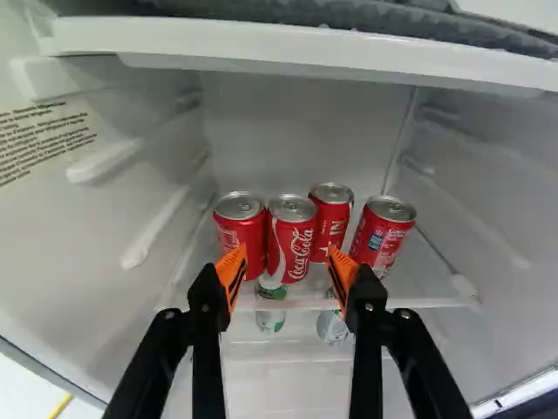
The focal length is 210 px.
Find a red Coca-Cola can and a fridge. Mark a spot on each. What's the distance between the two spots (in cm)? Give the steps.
Red Coca-Cola can: pixel (239, 213), depth ≈ 22.9 cm
Fridge: pixel (146, 109), depth ≈ 20.1 cm
Difference in the image plane ≈ 13.2 cm
Depth difference = 22.9 - 20.1 = 2.8 cm
Total distance = sqrt(difference in the image plane^2 + depth difference^2) = sqrt(13.2^2 + 2.8^2) = 13.5 cm
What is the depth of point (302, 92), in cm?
35.0
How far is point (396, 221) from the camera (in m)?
0.224
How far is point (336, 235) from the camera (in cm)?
27.1
